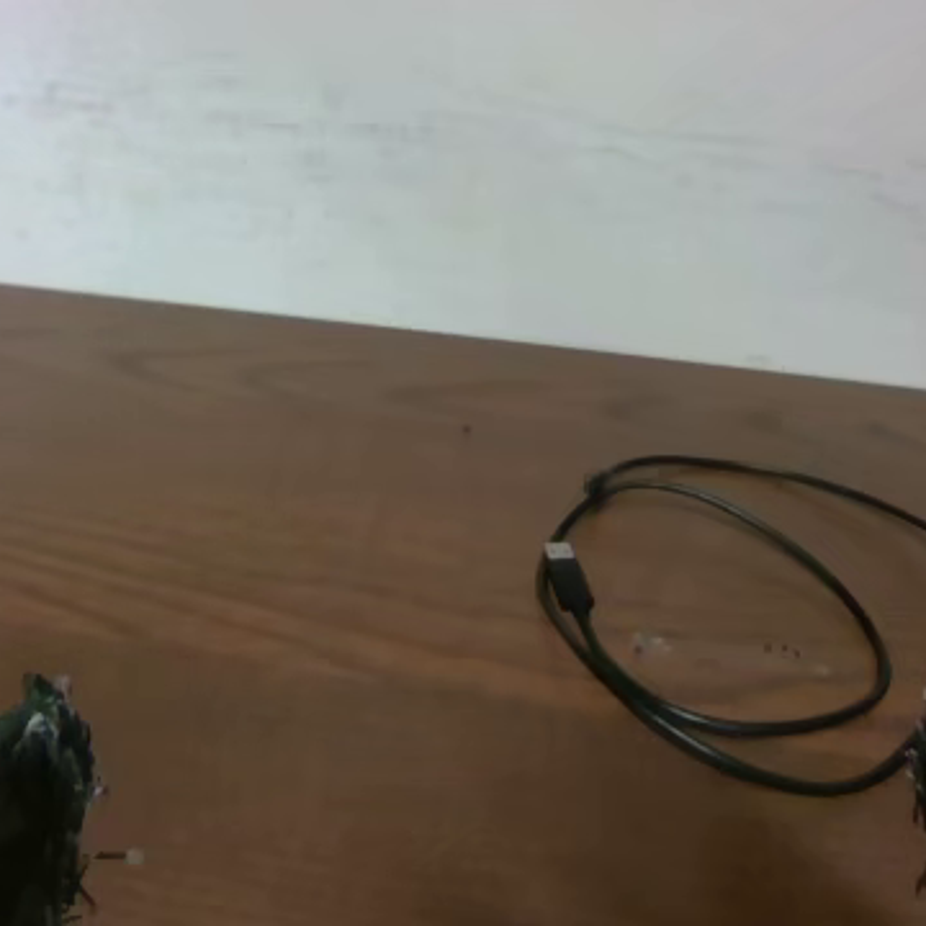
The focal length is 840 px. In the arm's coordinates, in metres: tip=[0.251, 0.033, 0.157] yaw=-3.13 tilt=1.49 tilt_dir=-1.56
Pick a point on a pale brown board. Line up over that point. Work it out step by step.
Pale brown board: pixel (212, 510)
Going straight down, the gripper lands: below the image
Gap right in the image: about -0.134 m
Gap up in the image: about 0.283 m
Image right, in the arm's axes = (cos(yaw), sin(yaw)) = (cos(-3.13), sin(-3.13)) = (-1.000, -0.012)
Image up, in the arm's axes = (-sin(yaw), cos(yaw)) = (0.012, -1.000)
Move = gap right * image right + gap up * image up = -0.134 * (-1.000, -0.012) + 0.283 * (0.012, -1.000) = (0.137, -0.281) m
Goal = tip + move = (0.251, 0.033) + (0.137, -0.281) = (0.388, -0.248) m
Length of the move = sqrt(0.137^2 + (-0.281)^2) = 0.313 m
Lined up before the move (within 0.02 m)? 0.313 >= 0.02, so no
